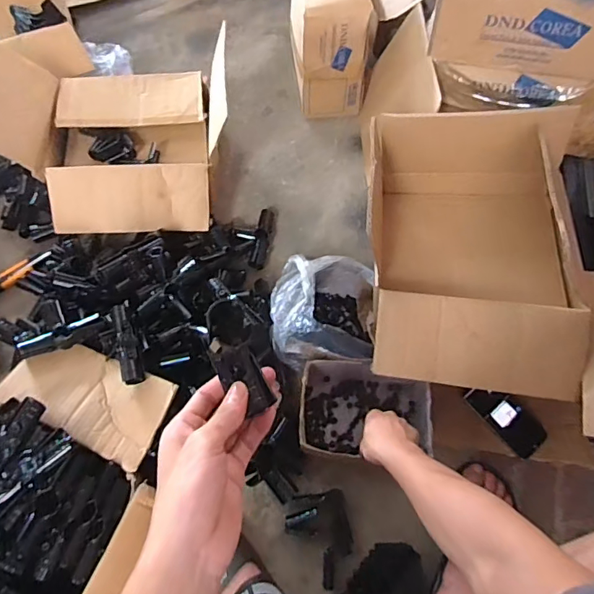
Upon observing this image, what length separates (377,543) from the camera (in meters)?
0.76

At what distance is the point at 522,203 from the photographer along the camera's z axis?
0.79 m

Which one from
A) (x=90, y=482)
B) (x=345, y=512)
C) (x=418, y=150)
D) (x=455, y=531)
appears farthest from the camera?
(x=418, y=150)

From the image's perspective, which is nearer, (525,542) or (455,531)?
(525,542)

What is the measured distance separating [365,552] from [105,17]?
1.54 metres

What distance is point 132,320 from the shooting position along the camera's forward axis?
0.77 m

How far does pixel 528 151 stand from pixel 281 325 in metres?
0.49

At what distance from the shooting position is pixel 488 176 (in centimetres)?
80.1

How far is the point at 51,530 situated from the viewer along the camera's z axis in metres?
0.62

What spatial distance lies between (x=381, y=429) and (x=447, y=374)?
0.447ft

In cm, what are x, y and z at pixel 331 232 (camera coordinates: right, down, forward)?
(7.3, -13.9, 98.9)

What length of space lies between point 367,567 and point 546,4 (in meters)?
0.91

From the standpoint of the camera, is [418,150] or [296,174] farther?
[296,174]

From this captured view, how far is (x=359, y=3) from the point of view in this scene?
0.89 meters

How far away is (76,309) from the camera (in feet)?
2.68

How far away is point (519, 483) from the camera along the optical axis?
80.1 cm

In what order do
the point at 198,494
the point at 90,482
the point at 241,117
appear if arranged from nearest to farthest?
the point at 198,494
the point at 90,482
the point at 241,117

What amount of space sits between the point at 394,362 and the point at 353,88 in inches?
25.71

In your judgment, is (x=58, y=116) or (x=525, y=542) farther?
(x=58, y=116)

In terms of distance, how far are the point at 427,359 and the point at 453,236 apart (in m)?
0.24

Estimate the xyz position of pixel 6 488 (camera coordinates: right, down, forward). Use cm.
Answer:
(-38.9, 25.5, 62.5)

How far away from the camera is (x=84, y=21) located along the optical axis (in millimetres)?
1336

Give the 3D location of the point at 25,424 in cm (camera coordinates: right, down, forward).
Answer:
(-38.6, 17.9, 65.7)
